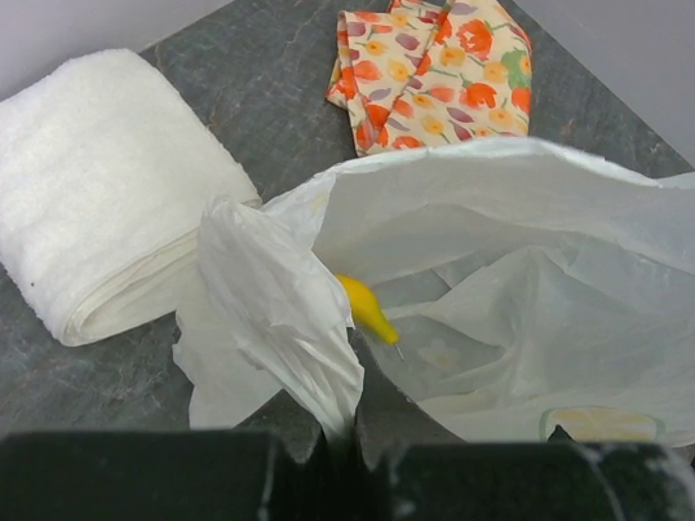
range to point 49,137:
43.0 centimeters
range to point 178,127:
46.5 centimeters
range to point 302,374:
10.5 centimeters
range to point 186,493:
3.0 centimeters
